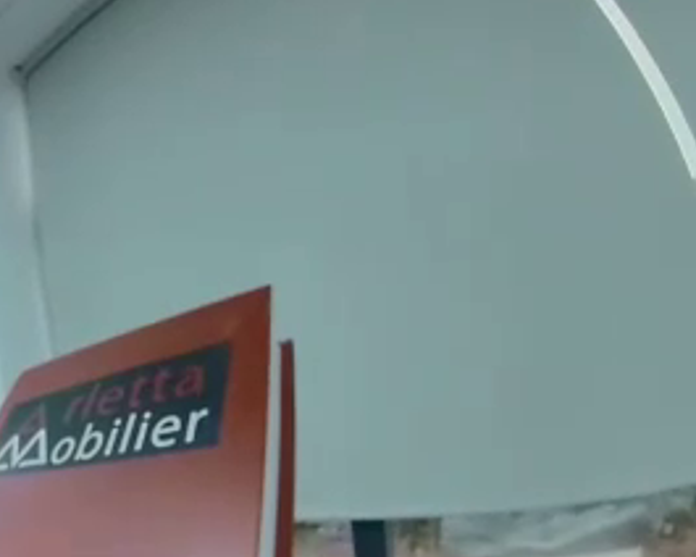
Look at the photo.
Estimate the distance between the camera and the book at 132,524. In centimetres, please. 8.9cm.
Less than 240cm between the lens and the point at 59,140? Yep
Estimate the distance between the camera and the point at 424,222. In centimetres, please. 88.7cm.
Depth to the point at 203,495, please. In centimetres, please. Looks like 9.9cm.
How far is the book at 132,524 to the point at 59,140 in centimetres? I get 150.4cm.
